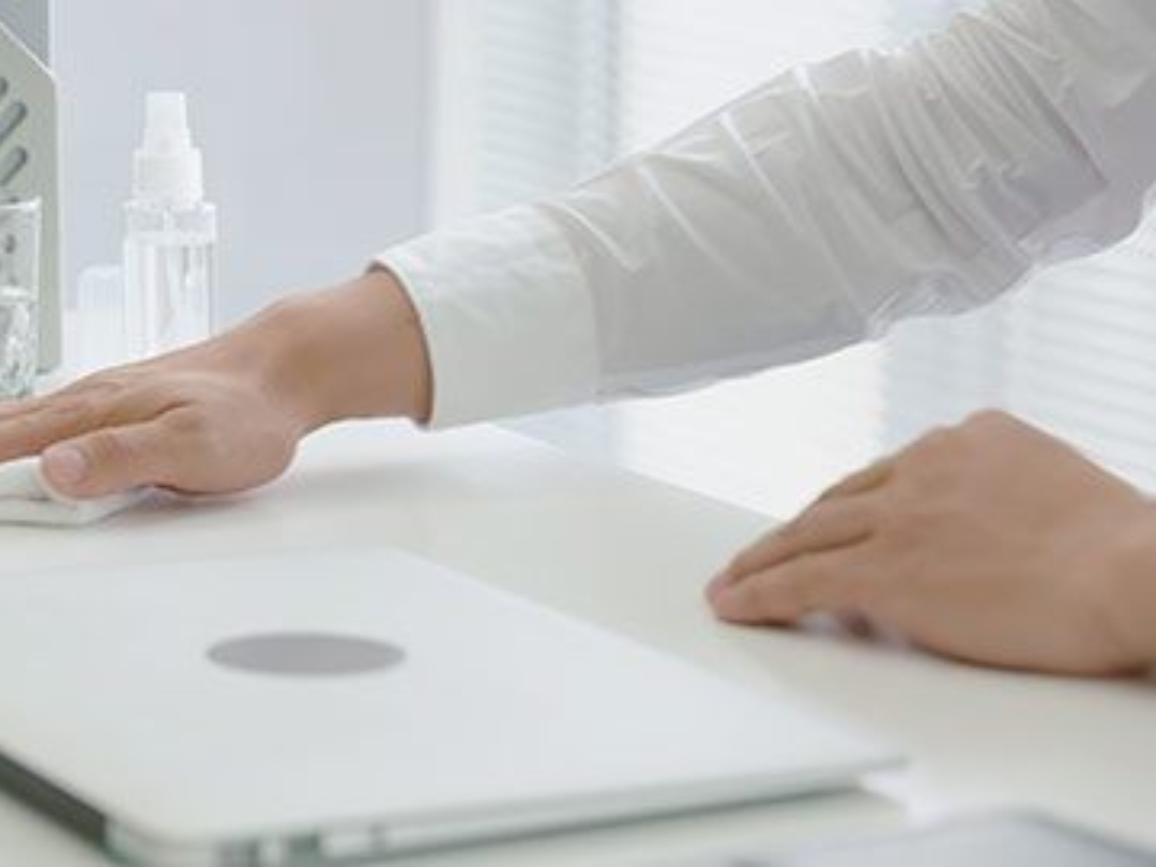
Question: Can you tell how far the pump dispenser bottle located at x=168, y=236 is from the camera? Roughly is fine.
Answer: 1.5 m

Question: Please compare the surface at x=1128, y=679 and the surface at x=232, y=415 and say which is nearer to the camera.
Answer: the surface at x=1128, y=679

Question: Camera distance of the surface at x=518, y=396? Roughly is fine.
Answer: 1.3 m

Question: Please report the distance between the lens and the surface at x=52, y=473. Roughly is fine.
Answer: 1.2 m

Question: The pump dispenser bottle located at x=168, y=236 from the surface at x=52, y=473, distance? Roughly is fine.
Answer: 0.3 m

